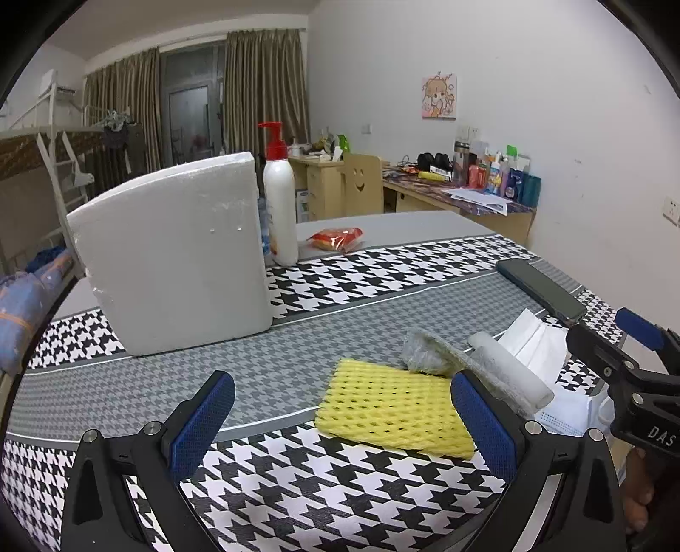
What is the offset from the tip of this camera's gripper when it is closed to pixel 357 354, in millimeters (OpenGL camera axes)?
(14, -17, -95)

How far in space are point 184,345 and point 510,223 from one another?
1076 mm

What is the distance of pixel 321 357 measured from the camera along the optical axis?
0.22m

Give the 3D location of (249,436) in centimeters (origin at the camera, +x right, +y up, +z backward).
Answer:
(-6.5, -9.9, -15.7)

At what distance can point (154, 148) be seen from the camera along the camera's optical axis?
93.30 inches

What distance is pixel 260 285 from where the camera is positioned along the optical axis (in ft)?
0.71

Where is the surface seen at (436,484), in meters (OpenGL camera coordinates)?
(0.060, -0.120, -0.127)

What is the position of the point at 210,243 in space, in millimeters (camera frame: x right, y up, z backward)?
(-100, 40, -179)

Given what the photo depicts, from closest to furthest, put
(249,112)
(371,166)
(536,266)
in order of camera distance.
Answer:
(536,266)
(371,166)
(249,112)

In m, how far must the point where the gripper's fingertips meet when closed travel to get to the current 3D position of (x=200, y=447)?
0.08

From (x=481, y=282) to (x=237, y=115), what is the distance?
369.5cm

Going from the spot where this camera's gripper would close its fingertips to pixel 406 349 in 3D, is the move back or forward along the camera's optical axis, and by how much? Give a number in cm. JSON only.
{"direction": "forward", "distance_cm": 7.0}

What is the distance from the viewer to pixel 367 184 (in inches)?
43.69

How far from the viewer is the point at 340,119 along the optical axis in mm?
2311

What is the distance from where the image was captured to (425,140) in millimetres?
1406

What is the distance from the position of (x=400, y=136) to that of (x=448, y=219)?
4.660ft

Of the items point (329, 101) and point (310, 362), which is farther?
point (329, 101)

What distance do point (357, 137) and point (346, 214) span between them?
1.28 meters

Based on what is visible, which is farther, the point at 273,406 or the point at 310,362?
the point at 310,362

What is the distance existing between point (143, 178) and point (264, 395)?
0.29 m

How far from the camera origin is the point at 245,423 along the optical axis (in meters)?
0.17

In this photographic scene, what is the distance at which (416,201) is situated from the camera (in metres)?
0.89

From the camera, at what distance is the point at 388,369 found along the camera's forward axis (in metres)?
0.19

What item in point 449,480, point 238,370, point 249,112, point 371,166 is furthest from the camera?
point 249,112

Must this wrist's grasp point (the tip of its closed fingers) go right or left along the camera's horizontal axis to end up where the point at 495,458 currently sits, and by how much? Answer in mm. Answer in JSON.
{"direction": "right", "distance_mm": 51}

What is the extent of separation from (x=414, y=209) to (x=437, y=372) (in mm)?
854

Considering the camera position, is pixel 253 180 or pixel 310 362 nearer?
pixel 253 180
